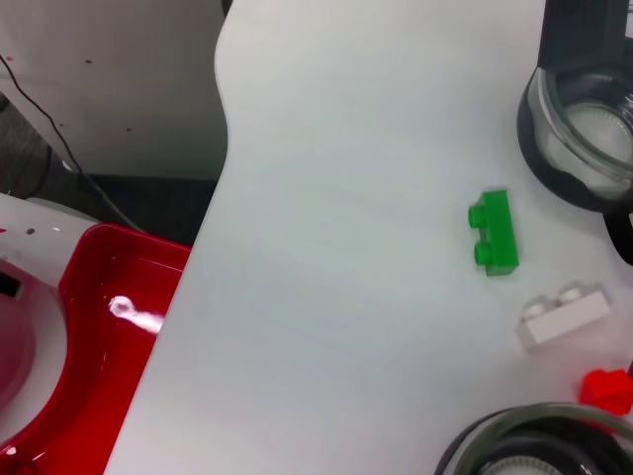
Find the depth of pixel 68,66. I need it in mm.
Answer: approximately 707 mm
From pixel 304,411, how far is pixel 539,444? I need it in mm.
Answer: approximately 84 mm
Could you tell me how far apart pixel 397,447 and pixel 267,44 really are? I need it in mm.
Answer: approximately 185 mm
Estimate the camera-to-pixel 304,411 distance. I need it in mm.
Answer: approximately 228 mm
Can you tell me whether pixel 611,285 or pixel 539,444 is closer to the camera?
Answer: pixel 539,444
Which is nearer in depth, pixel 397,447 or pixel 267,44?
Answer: pixel 397,447
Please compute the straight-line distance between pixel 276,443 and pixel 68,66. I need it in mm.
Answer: approximately 624 mm
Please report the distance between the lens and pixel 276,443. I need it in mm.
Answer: approximately 225 mm
